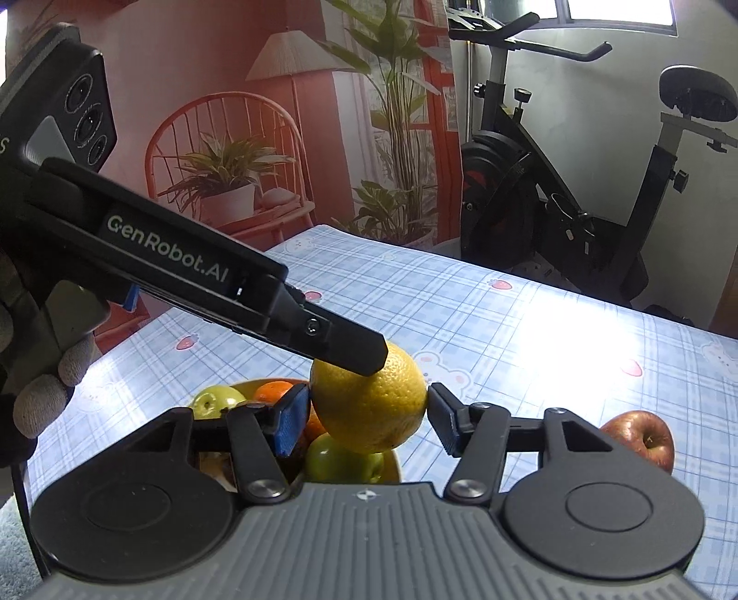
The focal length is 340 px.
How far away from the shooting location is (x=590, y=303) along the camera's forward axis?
327mm

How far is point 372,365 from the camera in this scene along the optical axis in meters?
0.121

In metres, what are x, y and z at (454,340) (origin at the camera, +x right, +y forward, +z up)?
(0.087, 0.313, -0.037)

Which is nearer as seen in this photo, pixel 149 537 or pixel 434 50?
pixel 149 537

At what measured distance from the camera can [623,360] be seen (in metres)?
0.246

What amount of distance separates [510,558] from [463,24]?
1198 mm

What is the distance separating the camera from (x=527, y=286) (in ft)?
1.223

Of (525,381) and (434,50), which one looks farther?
(434,50)

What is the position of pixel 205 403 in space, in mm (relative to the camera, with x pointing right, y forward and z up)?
(-110, 222, -73)

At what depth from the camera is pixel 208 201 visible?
2.585ft

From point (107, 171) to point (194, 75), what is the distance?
0.310 m

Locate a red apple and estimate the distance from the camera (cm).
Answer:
[641,439], 13.0 cm

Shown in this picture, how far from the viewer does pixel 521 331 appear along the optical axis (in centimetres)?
30.7

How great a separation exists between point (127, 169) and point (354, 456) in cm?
84.1

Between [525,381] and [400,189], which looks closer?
[525,381]

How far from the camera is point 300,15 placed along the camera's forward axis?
0.644 m

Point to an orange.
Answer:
[273,390]

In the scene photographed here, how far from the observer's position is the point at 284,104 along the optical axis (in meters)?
0.757

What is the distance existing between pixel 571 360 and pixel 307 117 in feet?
2.685

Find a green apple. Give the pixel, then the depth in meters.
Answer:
(344, 459), 0.176 meters

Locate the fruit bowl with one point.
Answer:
[240, 387]
